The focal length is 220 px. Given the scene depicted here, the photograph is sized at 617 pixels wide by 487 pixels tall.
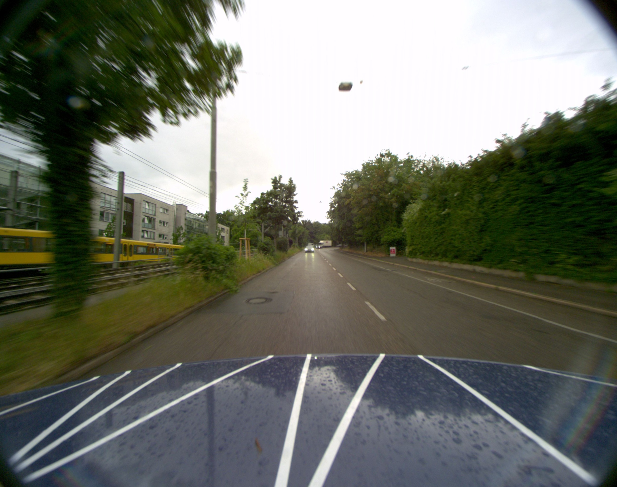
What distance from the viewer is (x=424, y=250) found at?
15794 millimetres

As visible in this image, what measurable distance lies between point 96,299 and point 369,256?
26.7 m

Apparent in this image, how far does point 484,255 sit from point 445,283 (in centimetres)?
286

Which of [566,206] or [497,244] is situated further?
[497,244]

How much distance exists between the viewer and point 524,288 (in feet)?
25.1

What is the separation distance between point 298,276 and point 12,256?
20.5 metres

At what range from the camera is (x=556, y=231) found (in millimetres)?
7379

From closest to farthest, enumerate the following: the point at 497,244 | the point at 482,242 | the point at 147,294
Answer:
the point at 147,294
the point at 497,244
the point at 482,242

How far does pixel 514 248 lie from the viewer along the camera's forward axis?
28.9 ft

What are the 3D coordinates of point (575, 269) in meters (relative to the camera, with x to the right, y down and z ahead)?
(8.45, 0.73, 6.88)

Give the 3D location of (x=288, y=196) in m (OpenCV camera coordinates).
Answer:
(-2.25, -5.34, 23.22)

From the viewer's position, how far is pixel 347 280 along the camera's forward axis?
32.2 ft

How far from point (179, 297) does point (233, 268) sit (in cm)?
415

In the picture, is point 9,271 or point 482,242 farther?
point 9,271

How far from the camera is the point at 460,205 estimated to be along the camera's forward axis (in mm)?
11964

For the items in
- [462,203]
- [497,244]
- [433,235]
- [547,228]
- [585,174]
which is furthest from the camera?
[433,235]

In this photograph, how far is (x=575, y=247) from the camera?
6934 millimetres

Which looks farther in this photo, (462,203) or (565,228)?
(462,203)

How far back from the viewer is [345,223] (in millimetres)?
39389

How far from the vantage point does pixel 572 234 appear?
22.8 ft

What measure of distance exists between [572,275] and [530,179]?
12.4 feet

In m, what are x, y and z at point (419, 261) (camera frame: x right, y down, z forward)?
(8.51, 1.18, 16.78)

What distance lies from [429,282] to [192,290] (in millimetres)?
9379
